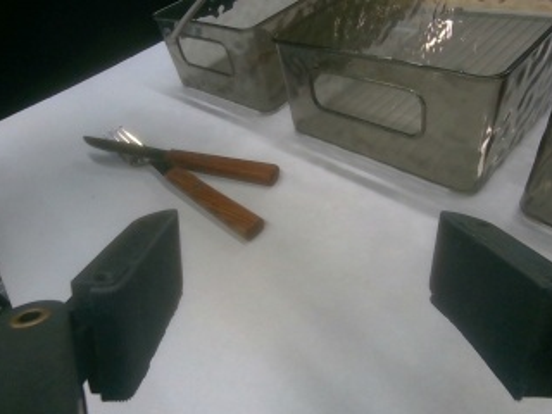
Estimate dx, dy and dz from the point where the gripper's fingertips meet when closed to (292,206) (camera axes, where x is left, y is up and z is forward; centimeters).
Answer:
(-0.3, 0.7, 13.7)

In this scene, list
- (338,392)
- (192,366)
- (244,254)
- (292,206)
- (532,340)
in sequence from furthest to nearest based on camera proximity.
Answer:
(292,206) → (244,254) → (192,366) → (338,392) → (532,340)

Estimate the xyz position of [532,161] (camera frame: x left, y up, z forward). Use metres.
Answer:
(-0.158, 0.028, 0.232)

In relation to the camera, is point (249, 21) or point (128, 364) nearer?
point (128, 364)

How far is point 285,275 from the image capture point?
212 mm

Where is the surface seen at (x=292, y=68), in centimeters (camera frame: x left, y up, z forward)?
(-1.1, 9.7, 26.1)

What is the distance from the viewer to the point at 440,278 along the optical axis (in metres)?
0.10

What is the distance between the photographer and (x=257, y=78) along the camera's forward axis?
31.5cm

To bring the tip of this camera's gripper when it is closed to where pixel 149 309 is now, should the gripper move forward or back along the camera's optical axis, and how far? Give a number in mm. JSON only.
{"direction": "back", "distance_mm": 35}

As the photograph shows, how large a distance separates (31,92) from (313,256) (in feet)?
3.70

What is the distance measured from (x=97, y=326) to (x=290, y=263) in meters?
0.16

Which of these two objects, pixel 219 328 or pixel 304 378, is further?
pixel 219 328

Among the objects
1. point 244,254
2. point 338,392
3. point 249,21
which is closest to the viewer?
point 338,392

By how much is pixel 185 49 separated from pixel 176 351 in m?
0.29

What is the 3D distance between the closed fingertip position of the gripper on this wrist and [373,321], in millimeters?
94

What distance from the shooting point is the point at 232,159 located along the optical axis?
28.1 centimetres

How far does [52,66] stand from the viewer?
1021mm

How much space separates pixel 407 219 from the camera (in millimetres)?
221

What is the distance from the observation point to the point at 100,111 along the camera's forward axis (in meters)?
0.42

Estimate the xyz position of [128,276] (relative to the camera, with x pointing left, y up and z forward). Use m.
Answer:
(0.027, -0.013, 0.068)

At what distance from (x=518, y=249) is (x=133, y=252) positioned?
8.0 cm

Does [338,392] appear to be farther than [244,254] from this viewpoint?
No

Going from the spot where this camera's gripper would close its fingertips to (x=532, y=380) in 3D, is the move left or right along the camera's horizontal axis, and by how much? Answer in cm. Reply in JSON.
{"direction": "right", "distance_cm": 4.1}

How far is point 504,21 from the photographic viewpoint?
36.6 cm

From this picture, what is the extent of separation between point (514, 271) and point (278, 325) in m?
0.14

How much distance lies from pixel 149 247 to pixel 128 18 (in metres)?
1.19

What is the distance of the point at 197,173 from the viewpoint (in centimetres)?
29.5
